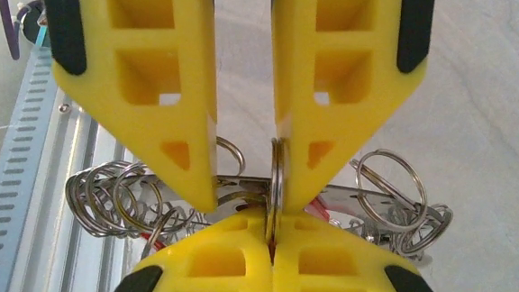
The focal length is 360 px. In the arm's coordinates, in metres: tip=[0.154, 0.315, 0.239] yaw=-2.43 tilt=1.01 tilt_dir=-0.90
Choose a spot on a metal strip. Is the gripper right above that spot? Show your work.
Metal strip: at (5, 206)
Going straight down, the gripper lands at: (272, 228)
Error right in the picture ≈ -0.223 m
Error up in the picture ≈ 0.060 m
Picture right, in the arm's axes = (cos(yaw), sin(yaw)) = (cos(-2.43), sin(-2.43)) = (-0.757, -0.653)
Picture up, in the arm's axes = (-sin(yaw), cos(yaw)) = (0.653, -0.757)
Move = error right × picture right + error up × picture up = -0.223 × (-0.757, -0.653) + 0.060 × (0.653, -0.757) = (0.208, 0.100) m
New position = tip + move = (0.154, 0.315) + (0.208, 0.100) = (0.362, 0.415) m
Length of the move = √(0.208² + 0.100²) = 0.231 m
Lined up (within 0.02 m)? 0.231 ≥ 0.02, so no
